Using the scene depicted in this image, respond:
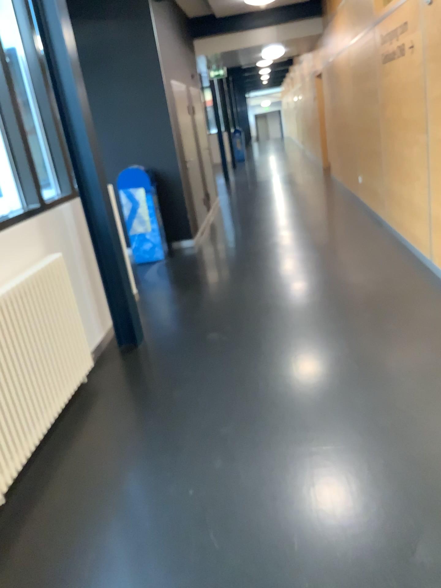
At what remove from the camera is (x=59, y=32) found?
9.97 feet

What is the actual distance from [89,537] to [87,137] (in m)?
2.29

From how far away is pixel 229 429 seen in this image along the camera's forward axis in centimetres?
241

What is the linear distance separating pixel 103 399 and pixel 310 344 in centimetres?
131

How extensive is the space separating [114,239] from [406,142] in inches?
102

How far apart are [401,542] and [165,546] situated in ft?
2.70

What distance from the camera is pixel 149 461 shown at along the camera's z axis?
228 centimetres

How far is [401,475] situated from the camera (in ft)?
6.37

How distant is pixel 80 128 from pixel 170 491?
7.26ft

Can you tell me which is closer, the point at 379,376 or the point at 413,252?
the point at 379,376

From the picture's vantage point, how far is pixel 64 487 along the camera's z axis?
2.19 metres

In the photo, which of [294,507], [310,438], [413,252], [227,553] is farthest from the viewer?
[413,252]

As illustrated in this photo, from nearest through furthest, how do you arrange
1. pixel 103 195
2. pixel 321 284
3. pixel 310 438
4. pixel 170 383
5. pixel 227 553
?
pixel 227 553, pixel 310 438, pixel 170 383, pixel 103 195, pixel 321 284

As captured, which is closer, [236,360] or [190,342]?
[236,360]

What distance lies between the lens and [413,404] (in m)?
2.36

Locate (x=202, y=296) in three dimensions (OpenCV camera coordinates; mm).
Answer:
(-151, 77, 4344)

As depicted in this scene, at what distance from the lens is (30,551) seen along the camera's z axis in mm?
1875

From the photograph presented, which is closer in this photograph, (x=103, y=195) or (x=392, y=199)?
(x=103, y=195)

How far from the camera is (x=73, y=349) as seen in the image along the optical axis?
286 centimetres

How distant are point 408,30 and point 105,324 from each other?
3236 mm

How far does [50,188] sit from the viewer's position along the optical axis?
11.2 feet

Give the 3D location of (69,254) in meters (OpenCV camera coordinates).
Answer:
(-0.98, -0.21, 3.24)

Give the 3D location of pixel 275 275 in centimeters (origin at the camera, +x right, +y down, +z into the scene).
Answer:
(52, -11, 457)
